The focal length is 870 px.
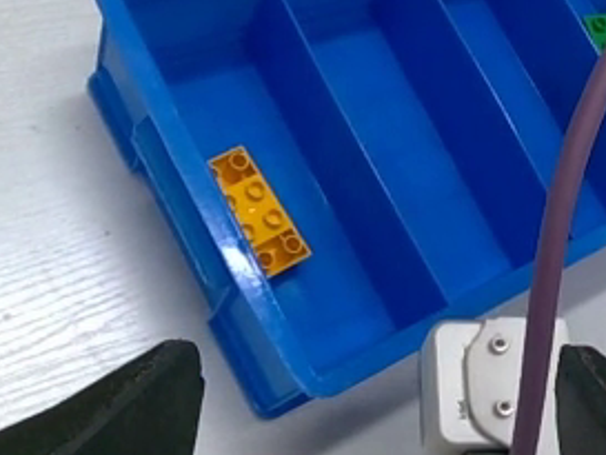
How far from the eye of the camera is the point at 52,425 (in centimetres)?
10.8

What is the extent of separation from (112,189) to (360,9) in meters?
0.177

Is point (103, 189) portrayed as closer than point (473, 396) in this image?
No

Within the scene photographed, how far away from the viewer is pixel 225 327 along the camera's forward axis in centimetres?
40.5

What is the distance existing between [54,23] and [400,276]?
0.213m

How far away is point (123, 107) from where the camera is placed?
0.422 m

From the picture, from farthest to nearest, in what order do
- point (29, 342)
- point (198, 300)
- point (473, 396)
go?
1. point (198, 300)
2. point (29, 342)
3. point (473, 396)

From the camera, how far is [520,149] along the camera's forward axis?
440 millimetres

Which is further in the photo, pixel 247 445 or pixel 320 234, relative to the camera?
pixel 320 234

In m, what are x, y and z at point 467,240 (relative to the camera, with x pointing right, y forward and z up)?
(0.091, 0.476, -0.007)

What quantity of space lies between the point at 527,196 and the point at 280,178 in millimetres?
128

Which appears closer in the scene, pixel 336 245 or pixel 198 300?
pixel 198 300

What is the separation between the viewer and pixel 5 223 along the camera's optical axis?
1.348 feet

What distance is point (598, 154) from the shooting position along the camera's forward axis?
504 millimetres

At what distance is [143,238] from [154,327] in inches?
1.73

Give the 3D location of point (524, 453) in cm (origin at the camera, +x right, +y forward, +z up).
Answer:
(6.3, 24.1, -6.5)

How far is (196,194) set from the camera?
0.354 m

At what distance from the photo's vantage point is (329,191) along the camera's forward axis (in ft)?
1.481

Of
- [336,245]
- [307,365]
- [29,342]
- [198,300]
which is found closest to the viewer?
[307,365]

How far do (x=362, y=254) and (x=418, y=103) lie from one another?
104 mm

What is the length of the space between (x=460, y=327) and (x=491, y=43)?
0.309m

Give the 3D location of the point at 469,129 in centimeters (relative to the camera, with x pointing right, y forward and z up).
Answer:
(9.1, 46.9, 5.3)

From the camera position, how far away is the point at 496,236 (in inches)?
18.93
